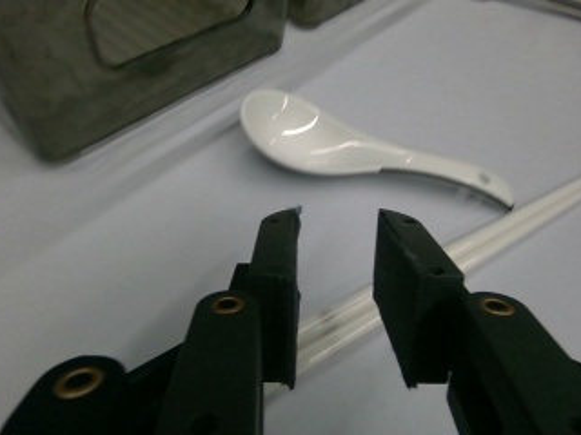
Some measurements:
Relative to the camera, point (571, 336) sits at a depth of 6.2 in.
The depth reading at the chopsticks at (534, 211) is 7.6 in.
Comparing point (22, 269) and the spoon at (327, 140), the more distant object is the spoon at (327, 140).
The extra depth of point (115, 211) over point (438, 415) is 1.2 in.
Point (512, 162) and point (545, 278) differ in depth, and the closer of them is point (545, 278).
